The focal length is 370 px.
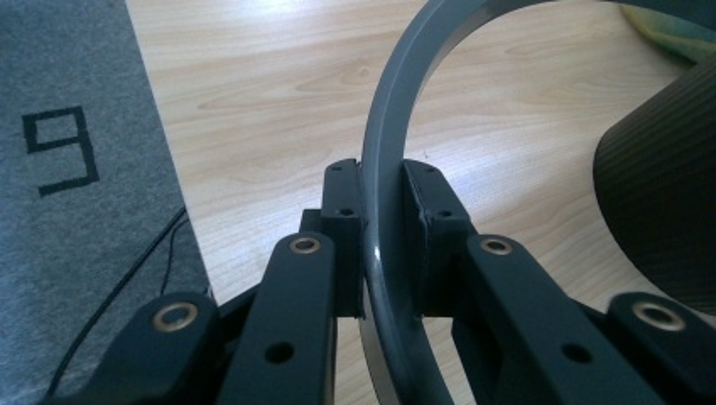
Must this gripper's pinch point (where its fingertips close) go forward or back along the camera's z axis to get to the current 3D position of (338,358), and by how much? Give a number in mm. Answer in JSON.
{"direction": "forward", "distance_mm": 115}

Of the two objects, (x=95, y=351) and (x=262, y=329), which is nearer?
(x=262, y=329)

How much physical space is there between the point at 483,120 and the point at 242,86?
0.206 meters

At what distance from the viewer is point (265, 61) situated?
0.296 meters

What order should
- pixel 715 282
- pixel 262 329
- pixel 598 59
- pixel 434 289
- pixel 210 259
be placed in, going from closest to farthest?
pixel 262 329 → pixel 434 289 → pixel 210 259 → pixel 715 282 → pixel 598 59

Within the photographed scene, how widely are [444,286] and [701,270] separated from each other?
287mm

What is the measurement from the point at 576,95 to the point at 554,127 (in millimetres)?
56

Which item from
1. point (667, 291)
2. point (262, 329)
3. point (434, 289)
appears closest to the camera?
point (262, 329)

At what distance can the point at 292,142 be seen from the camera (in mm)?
275

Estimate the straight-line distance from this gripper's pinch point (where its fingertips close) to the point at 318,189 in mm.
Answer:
158

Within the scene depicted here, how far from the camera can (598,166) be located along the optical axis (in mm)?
323

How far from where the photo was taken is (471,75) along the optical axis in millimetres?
340

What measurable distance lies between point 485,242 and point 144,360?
0.211 ft

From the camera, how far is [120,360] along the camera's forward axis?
0.169 ft

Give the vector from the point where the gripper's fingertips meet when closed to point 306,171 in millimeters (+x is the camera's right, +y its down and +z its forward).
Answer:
(-47, -29, 156)

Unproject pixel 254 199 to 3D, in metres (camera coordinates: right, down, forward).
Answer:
(-0.070, -0.001, 0.252)

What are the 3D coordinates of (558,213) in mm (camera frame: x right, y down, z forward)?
(169, 10, 304)

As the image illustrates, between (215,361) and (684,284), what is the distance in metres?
0.349

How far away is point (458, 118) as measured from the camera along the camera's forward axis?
0.318 meters

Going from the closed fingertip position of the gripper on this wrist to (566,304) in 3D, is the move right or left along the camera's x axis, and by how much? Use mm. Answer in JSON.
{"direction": "right", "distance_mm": 24}

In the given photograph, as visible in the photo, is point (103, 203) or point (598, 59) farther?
point (103, 203)

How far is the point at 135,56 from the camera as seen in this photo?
0.968m

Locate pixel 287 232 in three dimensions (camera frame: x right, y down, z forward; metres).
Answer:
(-0.046, 0.021, 0.249)

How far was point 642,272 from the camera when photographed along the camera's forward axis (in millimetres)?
296

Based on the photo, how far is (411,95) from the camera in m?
0.112

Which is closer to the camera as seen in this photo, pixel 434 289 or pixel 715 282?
pixel 434 289

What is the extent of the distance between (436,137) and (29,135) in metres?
0.983
